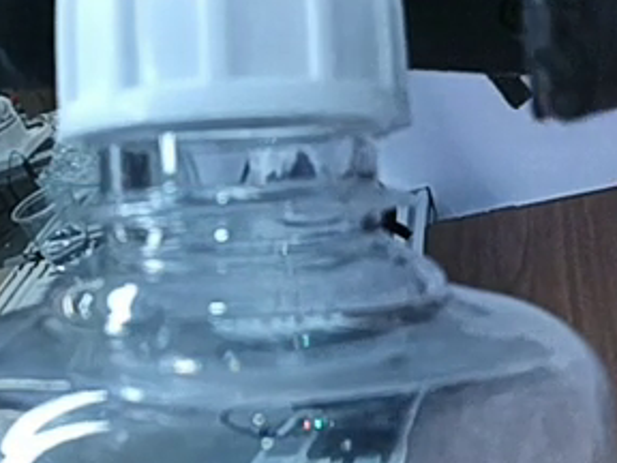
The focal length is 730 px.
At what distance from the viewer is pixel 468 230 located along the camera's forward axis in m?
0.674

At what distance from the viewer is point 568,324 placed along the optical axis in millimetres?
523

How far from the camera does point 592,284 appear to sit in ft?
1.807

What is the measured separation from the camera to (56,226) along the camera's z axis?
970mm

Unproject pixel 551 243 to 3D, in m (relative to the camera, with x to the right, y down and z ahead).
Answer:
(0.213, 0.010, 0.613)

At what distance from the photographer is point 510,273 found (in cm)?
60.0

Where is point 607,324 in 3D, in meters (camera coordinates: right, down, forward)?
(0.222, 0.068, 0.506)

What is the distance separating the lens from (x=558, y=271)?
581mm

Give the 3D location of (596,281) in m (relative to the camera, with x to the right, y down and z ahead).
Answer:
(0.231, 0.039, 0.551)

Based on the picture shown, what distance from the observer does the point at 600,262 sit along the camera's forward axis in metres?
0.567

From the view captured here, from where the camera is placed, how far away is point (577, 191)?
0.675 metres

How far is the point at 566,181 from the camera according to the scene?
0.678m
